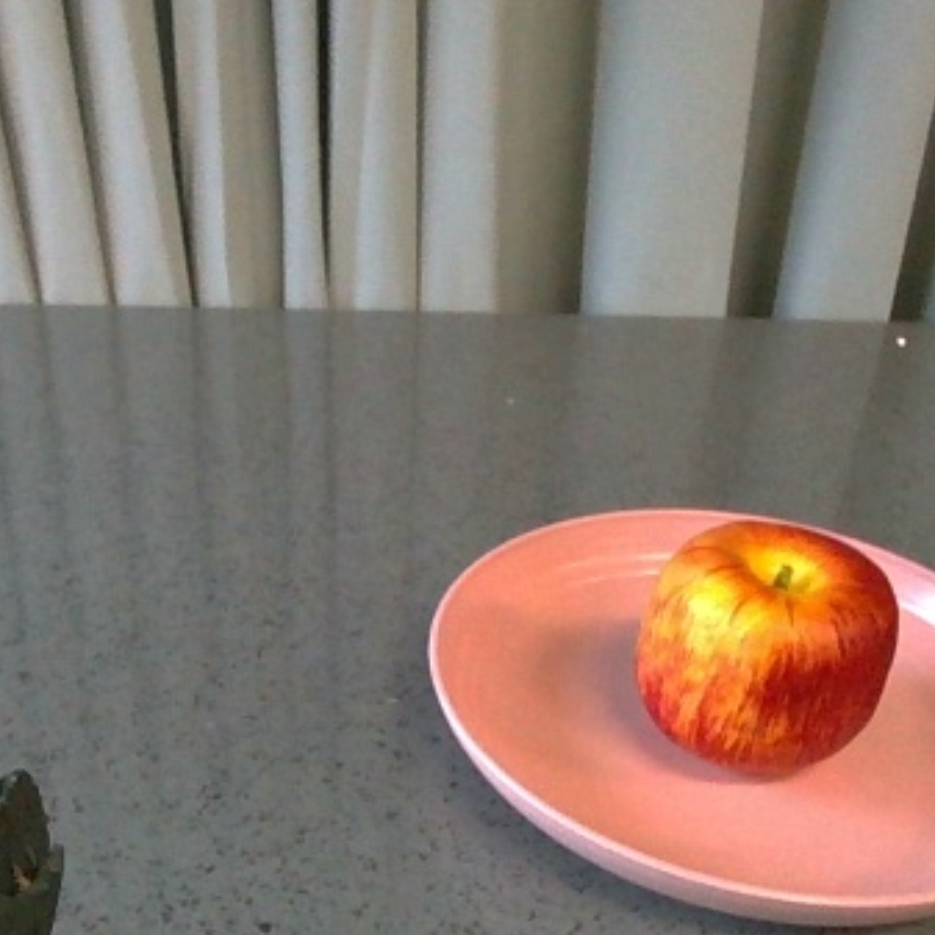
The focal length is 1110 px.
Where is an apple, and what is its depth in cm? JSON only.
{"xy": [769, 647], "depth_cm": 29.2}
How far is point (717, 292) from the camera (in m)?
0.732
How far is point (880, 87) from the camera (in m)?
0.651
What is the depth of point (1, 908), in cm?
8.6
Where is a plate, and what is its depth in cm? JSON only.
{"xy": [561, 736], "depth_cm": 34.3}
